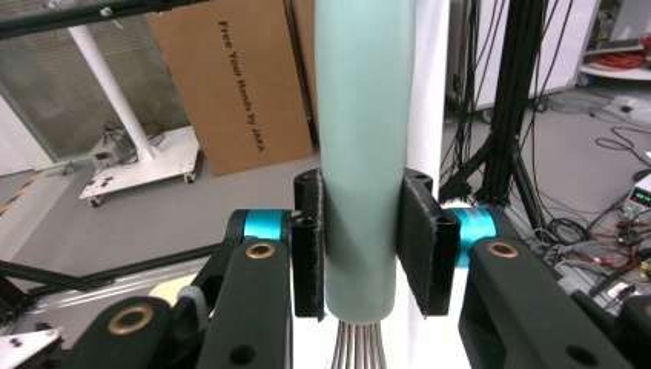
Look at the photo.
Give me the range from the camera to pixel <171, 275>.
~144 cm

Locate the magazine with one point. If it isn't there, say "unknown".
unknown

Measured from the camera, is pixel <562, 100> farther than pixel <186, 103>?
yes

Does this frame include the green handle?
yes

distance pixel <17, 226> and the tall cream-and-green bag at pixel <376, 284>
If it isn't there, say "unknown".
unknown

